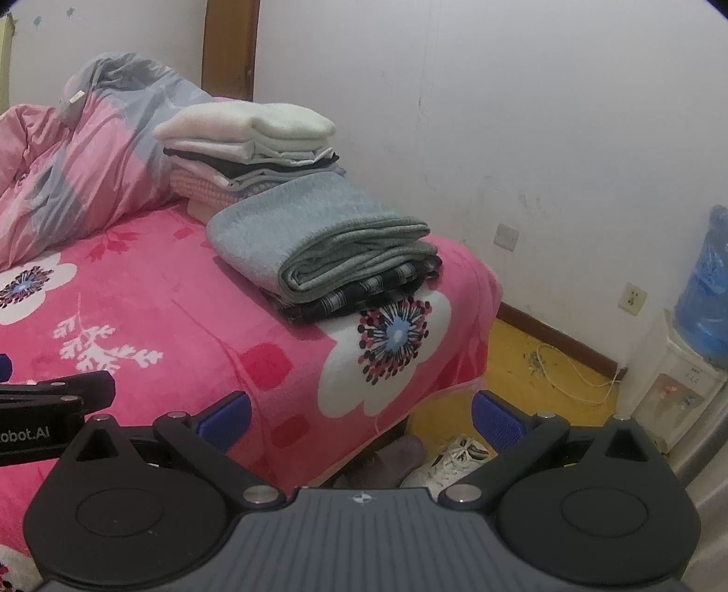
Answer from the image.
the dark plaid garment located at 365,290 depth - 40.4 cm
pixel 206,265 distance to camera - 47.0 cm
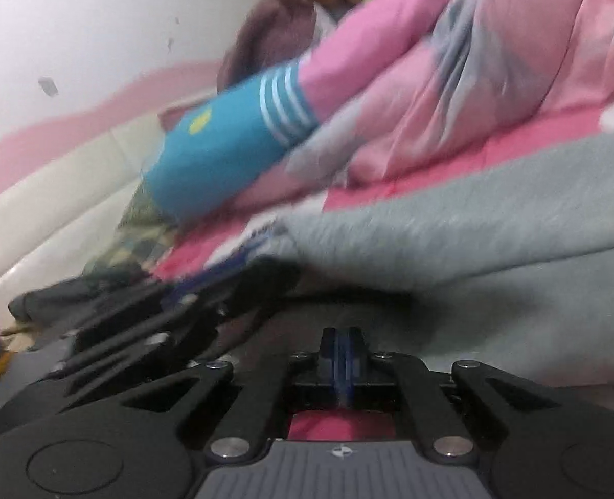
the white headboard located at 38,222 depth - 89.4 cm
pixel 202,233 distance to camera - 85.9 cm
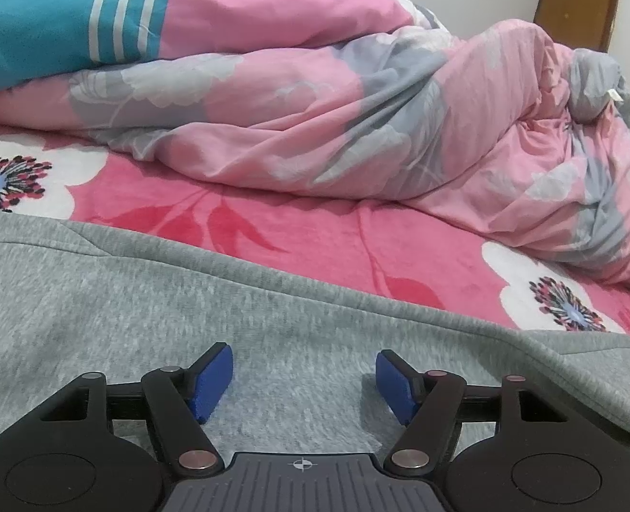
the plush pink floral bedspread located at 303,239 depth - 28.9 cm
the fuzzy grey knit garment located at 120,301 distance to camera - 15.7 cm
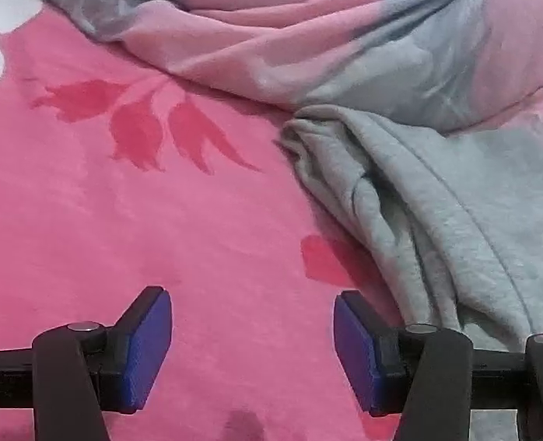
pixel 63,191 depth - 24.5 cm
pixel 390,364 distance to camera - 10.4 cm
